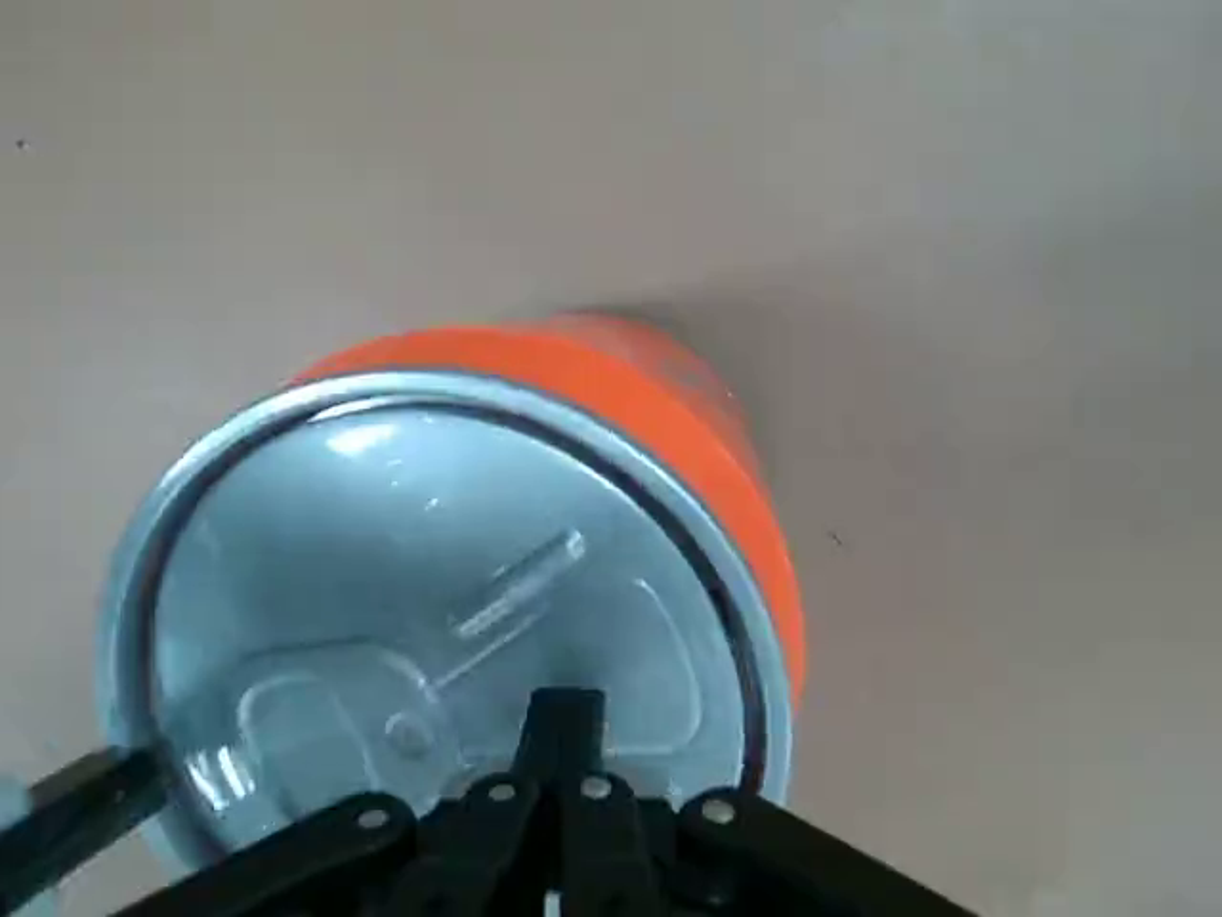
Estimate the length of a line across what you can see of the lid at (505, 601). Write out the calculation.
Physical size: about 12.9 cm
Endpoints: (141, 640), (707, 580)
Apparent size = sqrt((707 - 141)^2 + (640 - 580)^2) = 569 px
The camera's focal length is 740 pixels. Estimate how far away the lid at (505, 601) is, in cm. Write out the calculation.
Depth = focal length * physical size / apparent size = 740 * 12.9 / 569 = 16.8 cm
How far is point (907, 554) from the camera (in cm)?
35.3
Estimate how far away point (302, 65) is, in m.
0.340
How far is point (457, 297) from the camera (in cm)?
35.4
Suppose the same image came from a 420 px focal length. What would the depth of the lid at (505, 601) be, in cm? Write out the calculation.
Depth = focal length * physical size / apparent size = 420 * 12.9 / 569 = 9.5 cm
